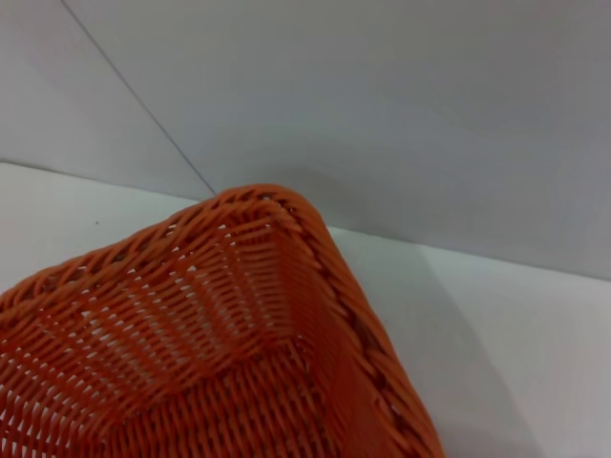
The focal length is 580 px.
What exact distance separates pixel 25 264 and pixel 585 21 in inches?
15.55

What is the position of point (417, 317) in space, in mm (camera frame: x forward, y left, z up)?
(314, -57, -47)

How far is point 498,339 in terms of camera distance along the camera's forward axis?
295 mm

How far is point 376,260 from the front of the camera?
0.336m

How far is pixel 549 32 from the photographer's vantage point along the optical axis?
0.173 m

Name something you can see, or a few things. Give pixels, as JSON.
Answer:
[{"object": "basket", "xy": [192, 325]}]

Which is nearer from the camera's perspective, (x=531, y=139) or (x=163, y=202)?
(x=531, y=139)

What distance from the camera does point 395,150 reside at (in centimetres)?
25.5

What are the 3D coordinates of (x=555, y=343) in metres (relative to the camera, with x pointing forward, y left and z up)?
(0.285, -0.119, -0.056)

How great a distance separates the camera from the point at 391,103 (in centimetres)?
22.8

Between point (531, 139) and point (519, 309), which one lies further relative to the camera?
point (519, 309)

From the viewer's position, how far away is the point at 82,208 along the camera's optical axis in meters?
0.439

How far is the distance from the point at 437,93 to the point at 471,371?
147 mm

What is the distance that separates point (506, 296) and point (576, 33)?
16.5 cm

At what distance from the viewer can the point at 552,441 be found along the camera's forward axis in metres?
0.262

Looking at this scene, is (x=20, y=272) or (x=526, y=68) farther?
(x=20, y=272)

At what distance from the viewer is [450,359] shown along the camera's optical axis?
297 millimetres

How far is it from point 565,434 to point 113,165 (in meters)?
0.324
